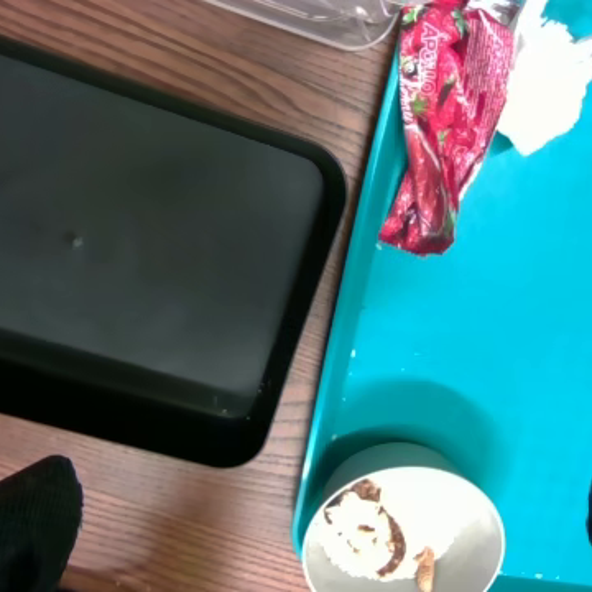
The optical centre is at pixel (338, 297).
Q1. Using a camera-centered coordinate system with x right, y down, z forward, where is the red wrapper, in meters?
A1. 0.058, -0.122, 0.253

